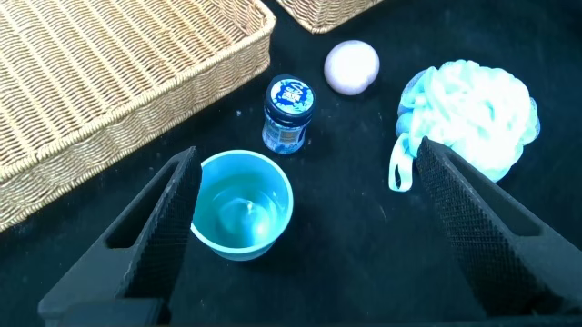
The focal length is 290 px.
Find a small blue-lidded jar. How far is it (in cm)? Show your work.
Pixel: (289, 96)
Endpoints: (264, 109), (309, 121)
Size in pixels = sqrt((309 - 264)^2 + (121 - 109)^2) = 47 px
Real size ≈ 4.4 cm
Depth = focal length * real size / size in pixels = 290 * 4.4 / 47 = 27.1 cm
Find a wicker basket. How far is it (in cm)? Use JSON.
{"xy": [115, 64], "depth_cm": 35.3}
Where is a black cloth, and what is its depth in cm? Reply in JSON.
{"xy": [358, 266], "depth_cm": 29.4}
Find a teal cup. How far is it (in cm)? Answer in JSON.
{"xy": [243, 209], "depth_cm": 30.0}
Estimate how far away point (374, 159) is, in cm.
34.7
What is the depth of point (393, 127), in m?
0.37
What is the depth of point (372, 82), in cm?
36.7
